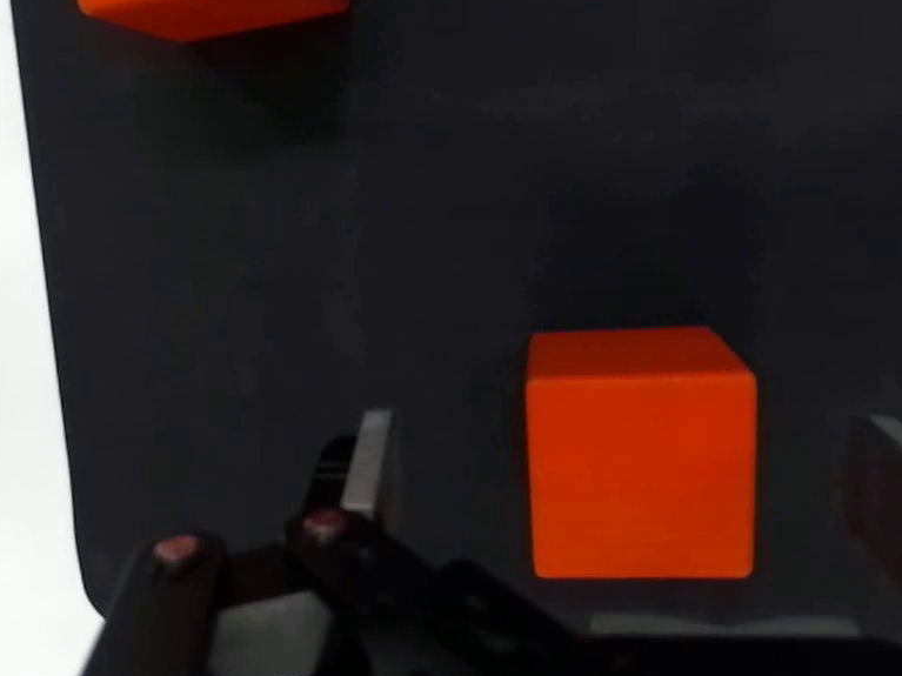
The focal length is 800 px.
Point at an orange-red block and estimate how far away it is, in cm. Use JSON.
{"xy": [641, 396], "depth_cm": 17.6}
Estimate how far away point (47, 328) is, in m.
0.248
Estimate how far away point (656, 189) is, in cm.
21.6
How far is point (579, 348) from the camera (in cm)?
20.8
